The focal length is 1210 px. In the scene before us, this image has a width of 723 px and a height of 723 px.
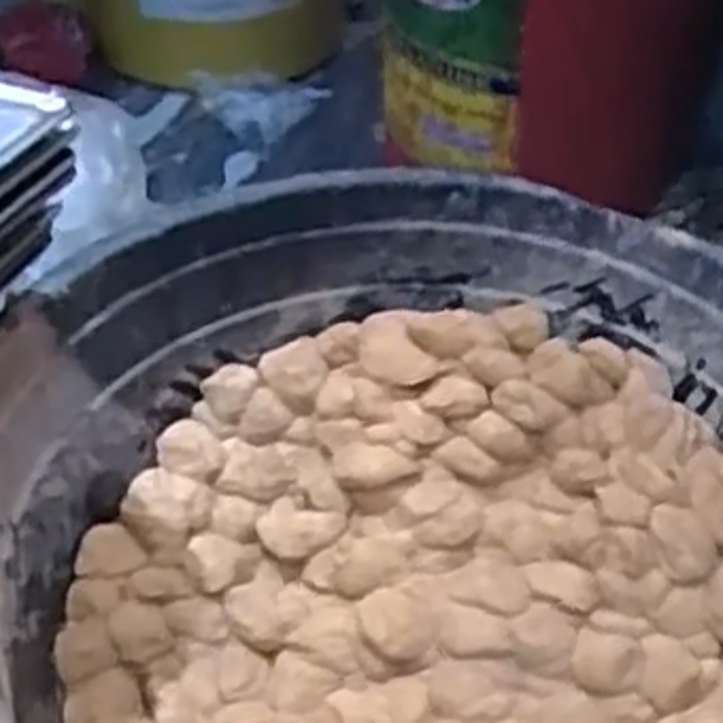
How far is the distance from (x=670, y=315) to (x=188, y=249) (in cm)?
41.7

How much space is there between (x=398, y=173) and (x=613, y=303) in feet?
0.738

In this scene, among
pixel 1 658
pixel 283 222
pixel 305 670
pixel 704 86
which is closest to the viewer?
pixel 1 658

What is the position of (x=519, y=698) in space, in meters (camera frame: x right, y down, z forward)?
(0.118, 0.250, 0.909)

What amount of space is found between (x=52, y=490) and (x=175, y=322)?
0.173 m

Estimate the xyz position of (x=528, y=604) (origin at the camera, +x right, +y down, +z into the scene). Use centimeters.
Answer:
(12.9, 18.8, 94.2)

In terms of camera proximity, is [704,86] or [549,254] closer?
[549,254]

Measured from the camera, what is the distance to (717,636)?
35.59 inches

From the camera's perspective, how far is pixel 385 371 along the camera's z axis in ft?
3.468

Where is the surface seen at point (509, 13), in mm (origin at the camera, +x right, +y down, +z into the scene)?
(141, -334, 1139)

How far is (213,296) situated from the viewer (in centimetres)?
106.7

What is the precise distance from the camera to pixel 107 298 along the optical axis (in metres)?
1.008

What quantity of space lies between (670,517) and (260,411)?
0.366m

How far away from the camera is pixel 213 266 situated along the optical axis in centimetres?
106.5

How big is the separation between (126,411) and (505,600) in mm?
351

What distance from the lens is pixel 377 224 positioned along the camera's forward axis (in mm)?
1085

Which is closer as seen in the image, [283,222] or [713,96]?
[283,222]

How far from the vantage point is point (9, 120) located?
30.41 inches

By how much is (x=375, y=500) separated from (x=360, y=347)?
0.490 ft

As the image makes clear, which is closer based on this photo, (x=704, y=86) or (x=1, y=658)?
(x=1, y=658)

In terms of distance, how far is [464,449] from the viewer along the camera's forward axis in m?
1.017

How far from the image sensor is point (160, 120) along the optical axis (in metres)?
1.627

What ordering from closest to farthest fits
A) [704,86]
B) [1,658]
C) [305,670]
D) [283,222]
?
[1,658]
[305,670]
[283,222]
[704,86]
